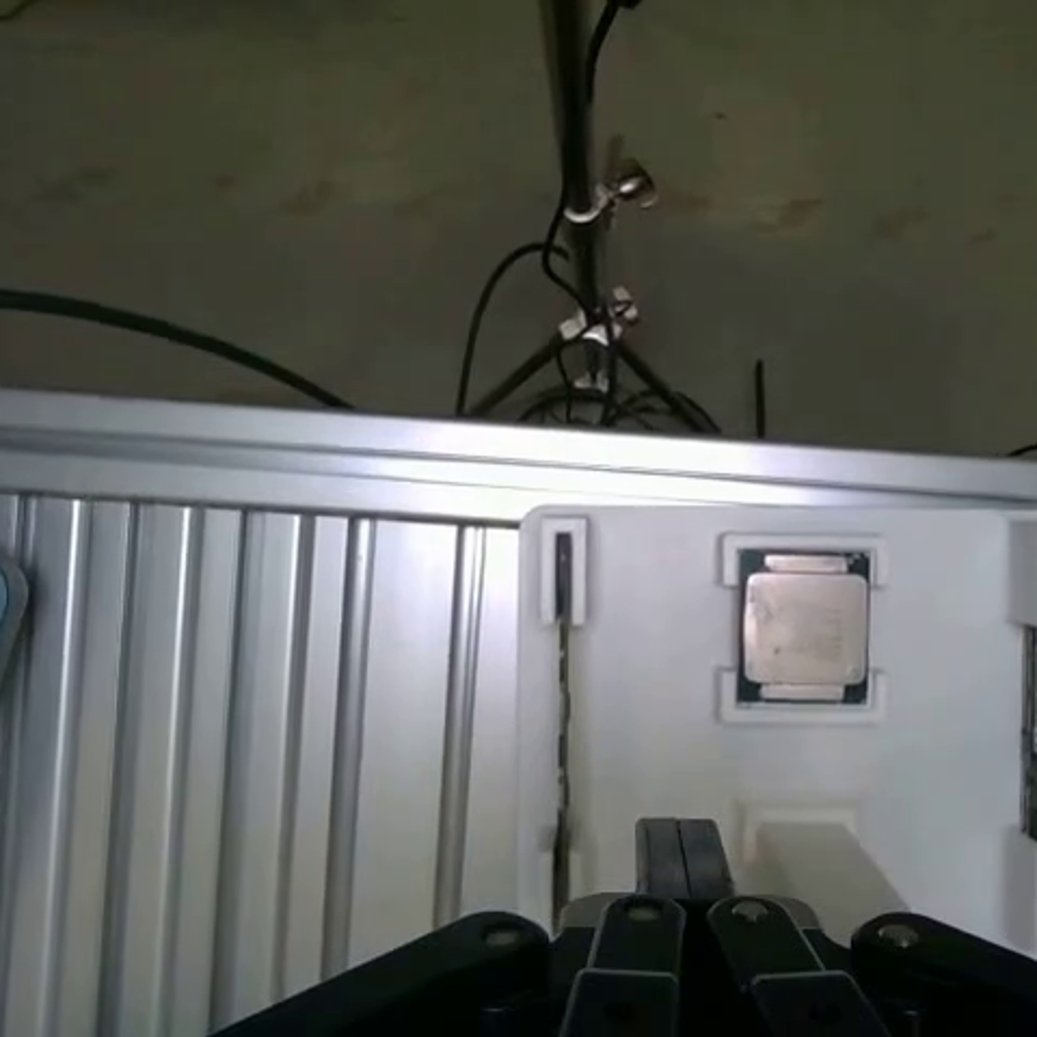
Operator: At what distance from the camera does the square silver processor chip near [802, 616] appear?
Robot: 0.288 m.
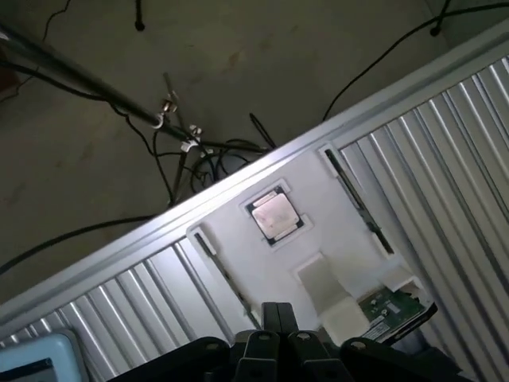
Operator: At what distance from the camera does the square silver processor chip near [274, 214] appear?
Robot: 0.345 m.
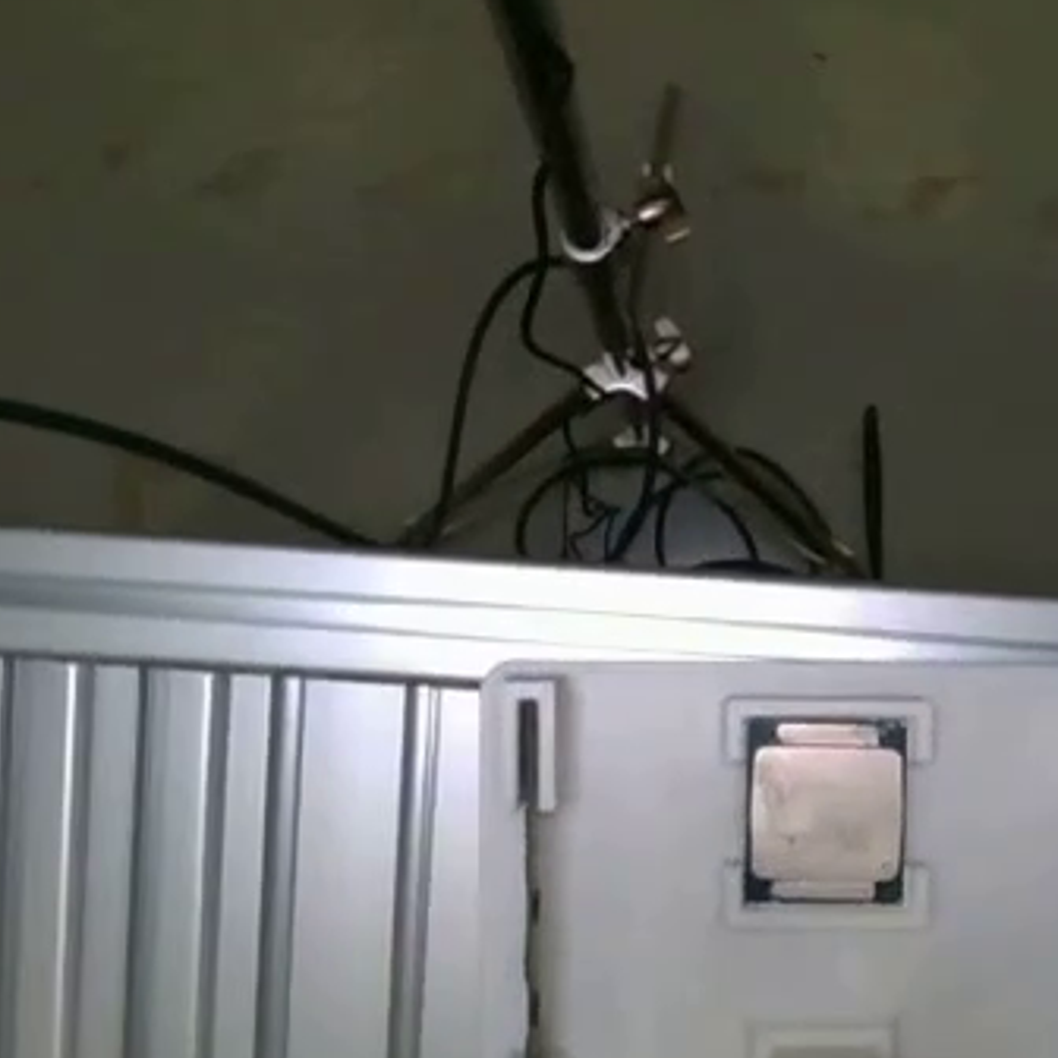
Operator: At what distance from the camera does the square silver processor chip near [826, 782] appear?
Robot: 0.346 m.
